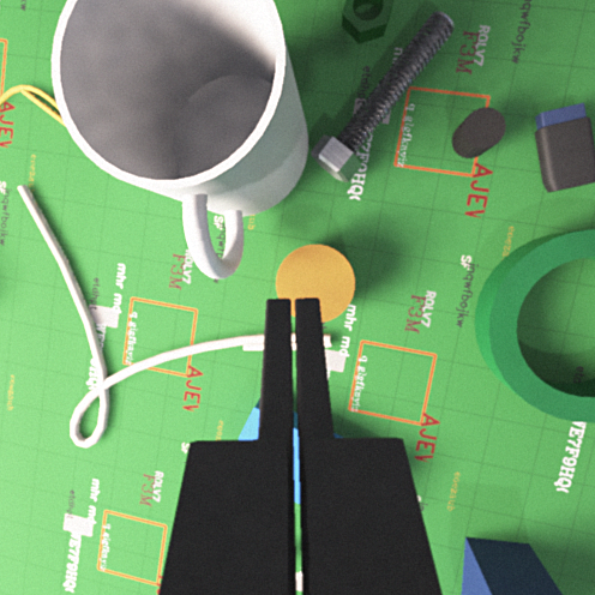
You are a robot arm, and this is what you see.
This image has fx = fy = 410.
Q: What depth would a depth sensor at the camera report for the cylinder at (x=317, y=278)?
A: 22.6 cm.
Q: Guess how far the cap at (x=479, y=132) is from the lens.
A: 21.7 cm.
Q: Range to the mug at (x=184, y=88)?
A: 23.7 cm.
